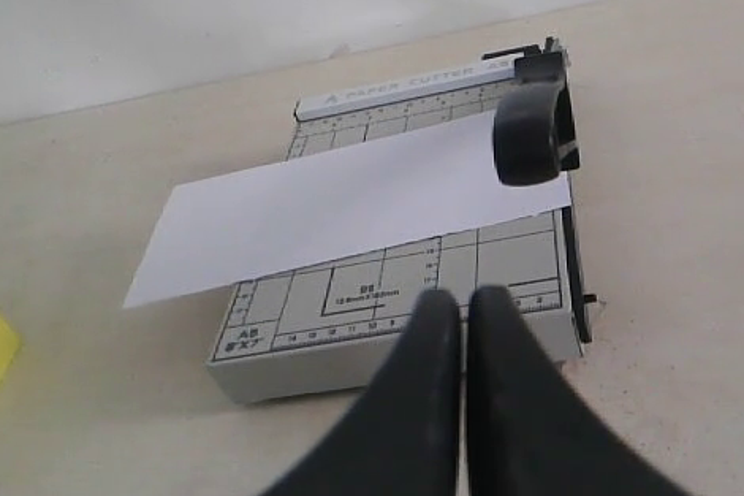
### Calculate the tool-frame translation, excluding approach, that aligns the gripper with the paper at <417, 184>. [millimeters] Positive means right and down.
-24, 111

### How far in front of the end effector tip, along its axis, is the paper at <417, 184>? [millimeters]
307

